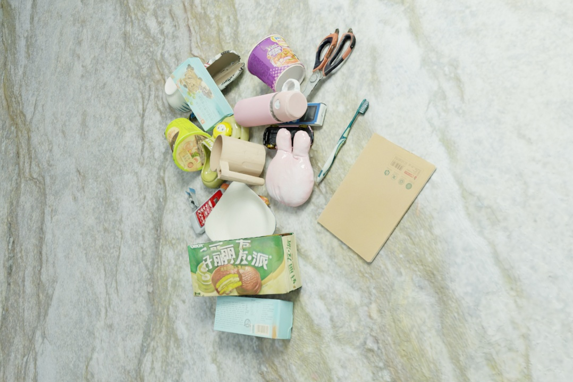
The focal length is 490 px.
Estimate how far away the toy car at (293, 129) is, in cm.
106.5
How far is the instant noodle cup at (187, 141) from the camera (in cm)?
124.7
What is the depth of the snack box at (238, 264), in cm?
101.5
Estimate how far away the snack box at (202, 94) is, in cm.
122.2
